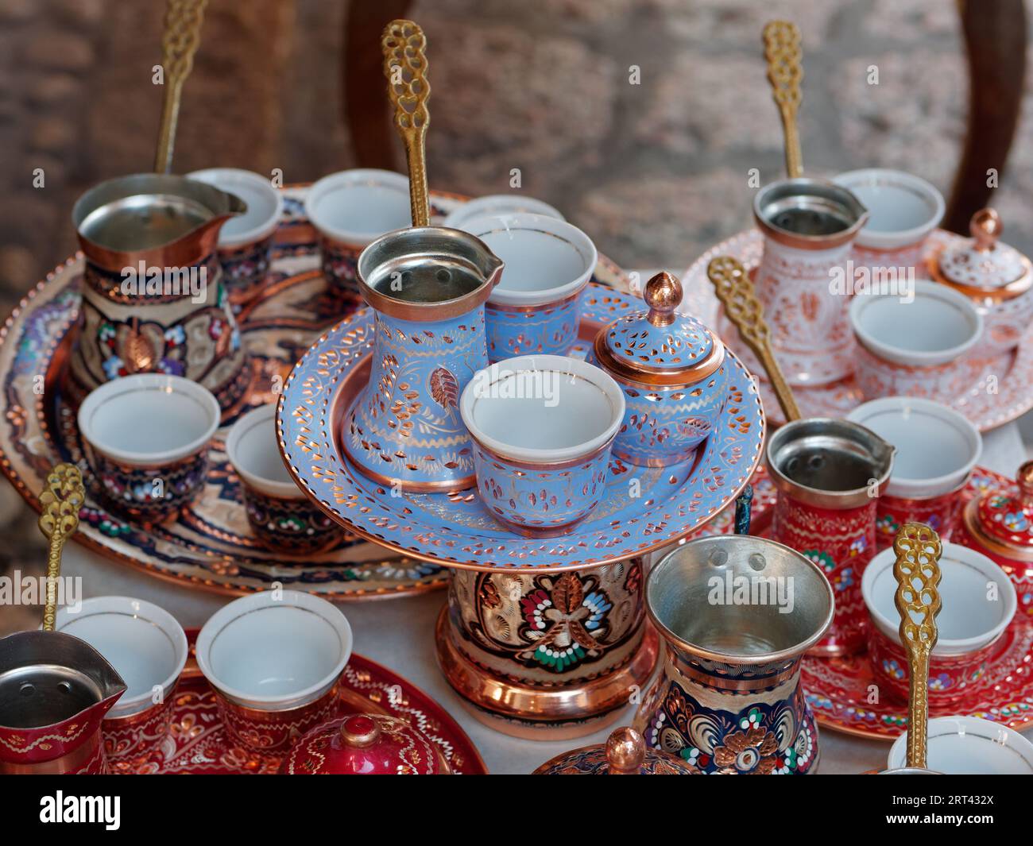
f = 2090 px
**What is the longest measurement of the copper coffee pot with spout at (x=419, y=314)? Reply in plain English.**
19.5 cm end to end.

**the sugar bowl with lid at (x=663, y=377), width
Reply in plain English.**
5.6 cm wide.

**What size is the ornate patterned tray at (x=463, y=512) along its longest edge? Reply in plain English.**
It measures roughly 18.8 cm.

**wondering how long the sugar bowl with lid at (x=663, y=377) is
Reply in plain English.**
7.9 cm, roughly.

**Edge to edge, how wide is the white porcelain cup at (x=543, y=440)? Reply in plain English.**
Best guess: 5.8 cm.

